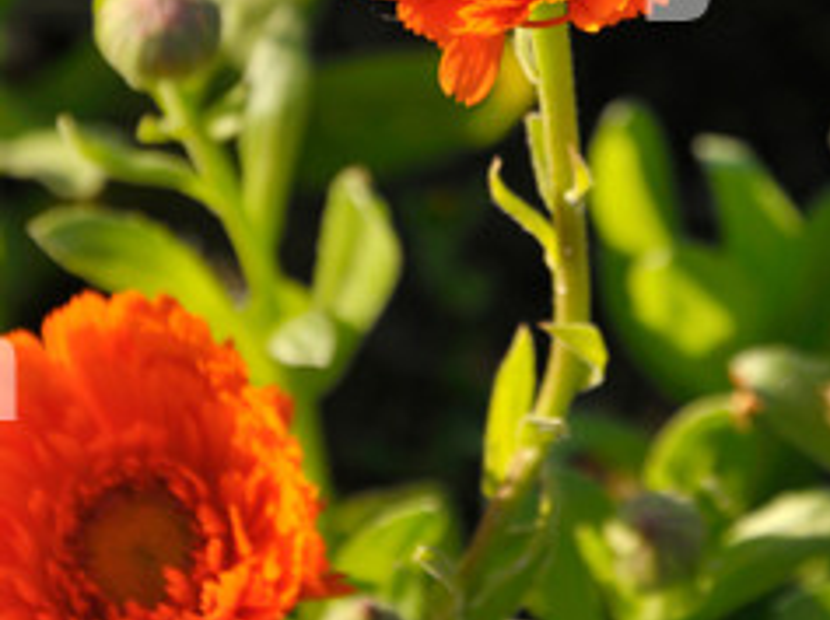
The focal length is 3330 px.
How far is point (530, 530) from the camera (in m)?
0.378
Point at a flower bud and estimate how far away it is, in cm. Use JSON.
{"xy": [155, 29], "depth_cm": 39.7}
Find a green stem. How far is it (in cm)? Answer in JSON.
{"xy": [555, 401], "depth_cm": 36.1}
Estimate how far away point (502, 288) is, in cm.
57.4
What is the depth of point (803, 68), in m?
0.615
